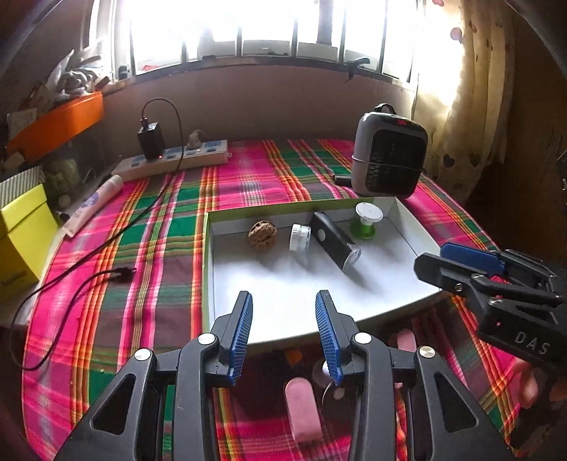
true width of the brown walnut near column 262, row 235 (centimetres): 2.8
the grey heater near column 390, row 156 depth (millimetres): 266
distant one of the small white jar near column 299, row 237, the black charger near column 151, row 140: black charger
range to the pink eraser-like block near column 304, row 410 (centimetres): 10.7
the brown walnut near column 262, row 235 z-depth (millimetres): 215
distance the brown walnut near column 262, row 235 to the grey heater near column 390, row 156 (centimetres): 21.2
